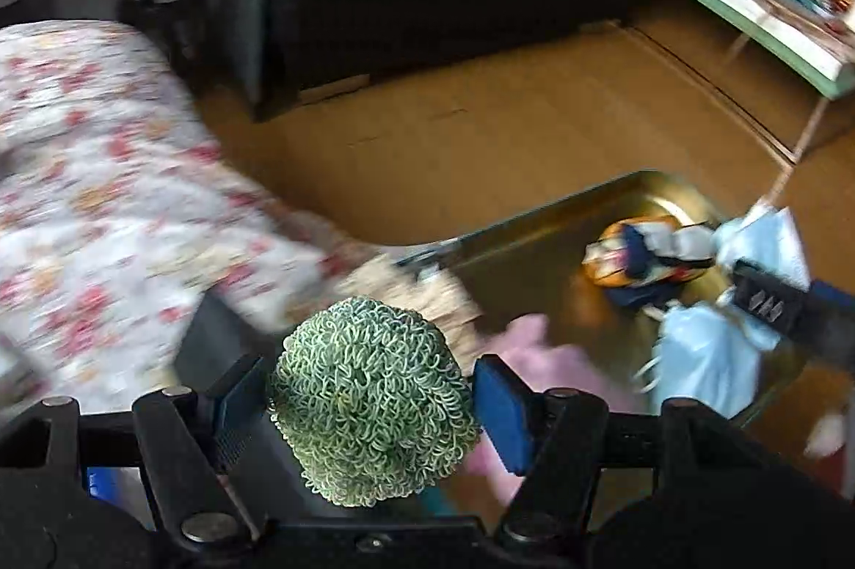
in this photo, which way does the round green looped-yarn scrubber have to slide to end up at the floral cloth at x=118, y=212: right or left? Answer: Left.
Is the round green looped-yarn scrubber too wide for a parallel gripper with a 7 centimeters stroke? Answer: No.
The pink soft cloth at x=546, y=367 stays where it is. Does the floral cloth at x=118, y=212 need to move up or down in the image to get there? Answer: Down.
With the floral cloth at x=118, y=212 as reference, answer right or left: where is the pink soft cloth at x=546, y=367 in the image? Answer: Right.
